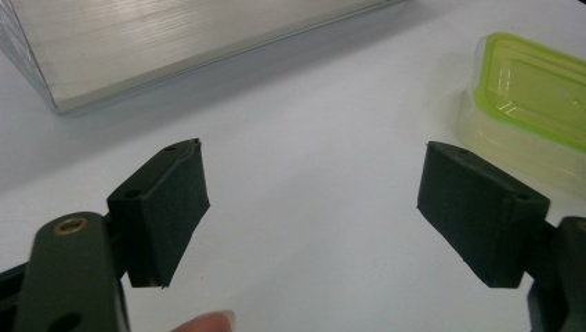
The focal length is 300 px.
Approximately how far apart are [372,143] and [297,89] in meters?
0.080

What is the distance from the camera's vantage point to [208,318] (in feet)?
0.532

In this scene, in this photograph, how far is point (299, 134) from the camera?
238mm

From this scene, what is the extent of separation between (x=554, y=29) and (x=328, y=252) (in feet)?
1.347

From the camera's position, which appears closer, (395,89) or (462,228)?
(462,228)

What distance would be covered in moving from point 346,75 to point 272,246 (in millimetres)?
175

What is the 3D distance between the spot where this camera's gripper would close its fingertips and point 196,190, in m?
0.044

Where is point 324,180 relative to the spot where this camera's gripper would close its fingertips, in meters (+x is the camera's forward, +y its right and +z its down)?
(0.108, 0.013, 0.008)

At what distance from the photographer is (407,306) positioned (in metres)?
0.181

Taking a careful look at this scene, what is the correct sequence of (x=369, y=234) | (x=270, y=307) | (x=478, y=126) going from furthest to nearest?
(x=478, y=126) > (x=369, y=234) > (x=270, y=307)

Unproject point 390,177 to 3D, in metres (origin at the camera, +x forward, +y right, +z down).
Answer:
(0.229, 0.074, 0.009)

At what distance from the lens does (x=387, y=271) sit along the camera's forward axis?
0.191m

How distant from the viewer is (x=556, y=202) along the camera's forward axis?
0.774 ft

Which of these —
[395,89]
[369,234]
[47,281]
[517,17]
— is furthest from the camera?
[517,17]

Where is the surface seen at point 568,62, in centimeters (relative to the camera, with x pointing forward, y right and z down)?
(24.4, 22.5, -8.4)

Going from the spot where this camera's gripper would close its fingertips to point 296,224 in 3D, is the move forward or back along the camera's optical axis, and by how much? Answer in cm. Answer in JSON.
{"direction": "forward", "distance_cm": 8.8}

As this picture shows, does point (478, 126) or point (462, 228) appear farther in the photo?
point (478, 126)

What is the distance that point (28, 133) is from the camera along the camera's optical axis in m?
0.208

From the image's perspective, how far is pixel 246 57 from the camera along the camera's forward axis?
27.5 centimetres

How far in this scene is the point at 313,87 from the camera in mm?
267

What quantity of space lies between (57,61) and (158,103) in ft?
0.259

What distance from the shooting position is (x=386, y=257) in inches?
7.70

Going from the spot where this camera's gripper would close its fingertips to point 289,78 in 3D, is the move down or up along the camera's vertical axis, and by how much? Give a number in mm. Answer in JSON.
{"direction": "up", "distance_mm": 81}

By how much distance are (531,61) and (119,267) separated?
31.2 cm

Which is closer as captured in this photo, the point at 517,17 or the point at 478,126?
the point at 478,126

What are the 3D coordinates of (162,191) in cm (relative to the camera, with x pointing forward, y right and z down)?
(7.8, -3.4, 0.7)

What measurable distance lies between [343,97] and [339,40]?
0.255 ft
